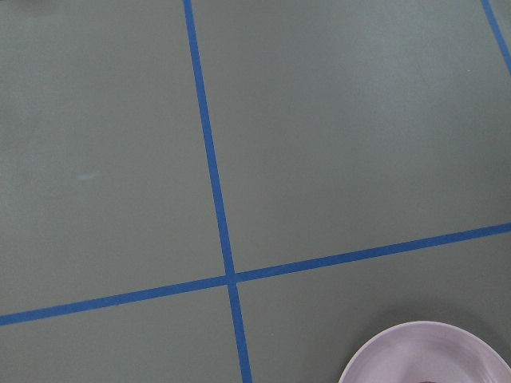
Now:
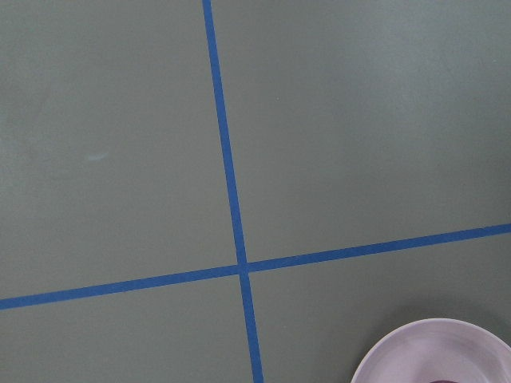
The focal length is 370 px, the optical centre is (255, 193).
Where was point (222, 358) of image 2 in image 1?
[213, 367]
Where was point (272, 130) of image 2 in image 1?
[256, 144]
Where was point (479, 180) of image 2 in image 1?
[457, 185]
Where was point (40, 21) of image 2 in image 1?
[32, 48]
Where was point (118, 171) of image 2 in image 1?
[109, 188]
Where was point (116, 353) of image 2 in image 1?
[110, 365]
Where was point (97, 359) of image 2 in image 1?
[91, 372]
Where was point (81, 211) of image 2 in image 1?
[74, 229]
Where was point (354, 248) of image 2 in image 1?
[338, 255]
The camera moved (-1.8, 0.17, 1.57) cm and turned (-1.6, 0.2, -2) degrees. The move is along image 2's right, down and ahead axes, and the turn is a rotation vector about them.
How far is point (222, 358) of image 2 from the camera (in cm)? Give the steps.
In image 1: (213, 367)
Lens distortion: small
Without the rotation = (213, 367) rotated by (1.6, -0.2, 2) degrees = (206, 353)
Parallax in x = 206 - 222 = -16 px
Pixels from centre = 206 - 255 = -49 px
Depth = (focal length * move right - pixels from centre * move ahead) / parallax = (370 * (-1.8) - (-49) * 1.57) / (-16) = (-666 - (-76.93)) / (-16) = -589.07 / (-16) = 36.8 cm
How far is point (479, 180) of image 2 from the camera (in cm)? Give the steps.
In image 1: (457, 185)
Lens distortion: small
Without the rotation = (457, 185) rotated by (1.6, -0.2, 2) degrees = (456, 182)
Parallax in x = 456 - 479 = -23 px
Pixels from centre = 456 - 255 = 201 px
Depth = (focal length * move right - pixels from centre * move ahead) / parallax = (370 * (-1.8) - 201 * 1.57) / (-23) = (-666 - 315.57) / (-23) = -981.57 / (-23) = 42.7 cm
